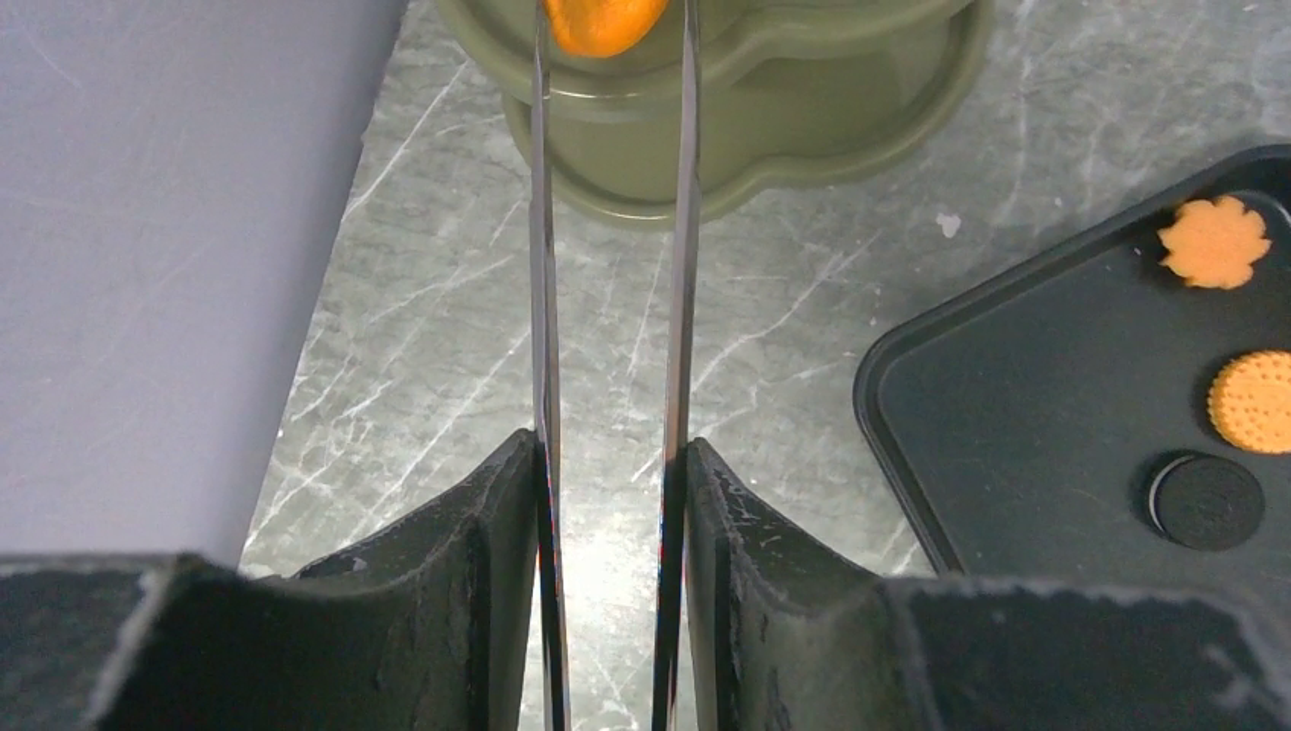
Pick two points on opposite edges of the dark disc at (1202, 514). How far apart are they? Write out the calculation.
Real span ≈ 4.4 cm
Edges: (1194, 547), (1217, 457)
Span in the image = sqrt((1217 - 1194)^2 + (547 - 457)^2) = 93 px
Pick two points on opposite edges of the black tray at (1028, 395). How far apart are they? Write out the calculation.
Real span ≈ 17.5 cm
Edges: (857, 376), (1214, 376)
Span in the image = 1214 - 857 = 357 px
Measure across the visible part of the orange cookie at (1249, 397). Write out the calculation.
Real span ≈ 4.5 cm
Edges: (1249, 355), (1249, 450)
Span in the image = 450 - 355 = 95 px
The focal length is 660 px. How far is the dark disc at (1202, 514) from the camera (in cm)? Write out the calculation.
Depth = focal length * real span / span in the image = 660 * 4.4 / 93 = 31.2 cm
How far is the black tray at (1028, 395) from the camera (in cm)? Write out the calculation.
Depth = focal length * real span / span in the image = 660 * 17.5 / 357 = 32.4 cm
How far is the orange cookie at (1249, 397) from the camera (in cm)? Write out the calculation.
Depth = focal length * real span / span in the image = 660 * 4.5 / 95 = 31.3 cm
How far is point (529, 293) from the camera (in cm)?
36.9
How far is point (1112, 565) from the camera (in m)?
0.327
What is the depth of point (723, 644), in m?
0.082
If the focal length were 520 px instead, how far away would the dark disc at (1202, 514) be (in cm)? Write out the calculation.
Depth = focal length * real span / span in the image = 520 * 4.4 / 93 = 24.6 cm
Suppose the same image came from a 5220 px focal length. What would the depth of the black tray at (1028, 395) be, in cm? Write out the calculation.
Depth = focal length * real span / span in the image = 5220 * 17.5 / 357 = 255.9 cm
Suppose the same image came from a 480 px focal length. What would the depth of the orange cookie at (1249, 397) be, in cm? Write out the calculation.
Depth = focal length * real span / span in the image = 480 * 4.5 / 95 = 22.7 cm
